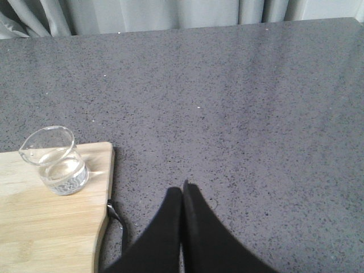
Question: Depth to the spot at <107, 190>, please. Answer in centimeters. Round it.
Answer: That's 30 centimeters.

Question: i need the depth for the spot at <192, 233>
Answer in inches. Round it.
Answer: Somewhere near 3 inches.

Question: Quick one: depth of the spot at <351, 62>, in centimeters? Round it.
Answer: 47 centimeters.

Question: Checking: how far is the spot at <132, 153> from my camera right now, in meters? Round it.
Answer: It's roughly 0.36 meters from the lens.

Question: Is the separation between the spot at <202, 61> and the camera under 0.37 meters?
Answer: No.

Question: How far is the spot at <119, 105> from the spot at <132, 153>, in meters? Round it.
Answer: approx 0.10 meters

